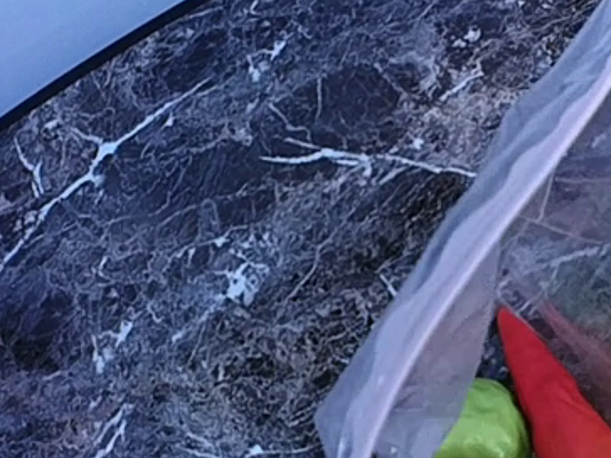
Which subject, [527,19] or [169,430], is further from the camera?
[527,19]

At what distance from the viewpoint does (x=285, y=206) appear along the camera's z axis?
406mm

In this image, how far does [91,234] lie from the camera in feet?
1.388

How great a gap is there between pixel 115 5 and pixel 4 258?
0.239 meters

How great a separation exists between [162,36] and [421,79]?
9.01 inches

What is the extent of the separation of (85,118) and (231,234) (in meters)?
0.175

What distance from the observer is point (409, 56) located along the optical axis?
16.99 inches

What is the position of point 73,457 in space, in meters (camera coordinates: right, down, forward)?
(-0.164, 0.164, 0.368)

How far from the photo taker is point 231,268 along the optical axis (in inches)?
15.62

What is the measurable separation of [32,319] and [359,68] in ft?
1.047

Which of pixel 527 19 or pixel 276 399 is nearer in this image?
pixel 276 399

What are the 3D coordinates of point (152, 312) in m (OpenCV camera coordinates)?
(-0.107, 0.060, 0.395)

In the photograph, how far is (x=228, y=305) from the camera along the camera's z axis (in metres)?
0.388

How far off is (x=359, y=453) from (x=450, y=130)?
35.1 cm

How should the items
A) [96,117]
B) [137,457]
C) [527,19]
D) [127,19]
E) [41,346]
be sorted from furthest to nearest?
1. [127,19]
2. [96,117]
3. [527,19]
4. [41,346]
5. [137,457]

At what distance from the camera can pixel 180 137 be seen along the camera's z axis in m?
0.438

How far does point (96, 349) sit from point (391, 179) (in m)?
0.243

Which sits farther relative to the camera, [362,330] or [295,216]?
[295,216]

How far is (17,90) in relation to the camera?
1.582 ft

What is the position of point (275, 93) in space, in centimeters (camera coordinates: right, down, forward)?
(-2.4, -10.4, 43.8)

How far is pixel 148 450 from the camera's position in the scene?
363 millimetres

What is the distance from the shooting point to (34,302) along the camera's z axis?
41.2 centimetres

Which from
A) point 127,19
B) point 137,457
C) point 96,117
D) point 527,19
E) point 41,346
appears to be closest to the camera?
point 137,457
